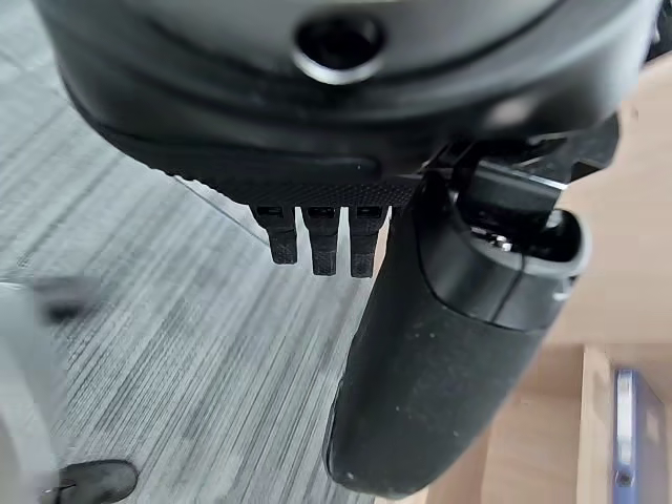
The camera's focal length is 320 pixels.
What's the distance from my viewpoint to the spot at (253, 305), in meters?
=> 0.694m
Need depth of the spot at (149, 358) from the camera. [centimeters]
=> 56.9cm
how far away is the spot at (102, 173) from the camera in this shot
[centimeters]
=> 57.0cm
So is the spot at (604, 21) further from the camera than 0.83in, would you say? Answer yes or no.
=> yes
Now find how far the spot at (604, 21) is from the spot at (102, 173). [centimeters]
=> 72.5cm
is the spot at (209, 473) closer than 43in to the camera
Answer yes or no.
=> yes
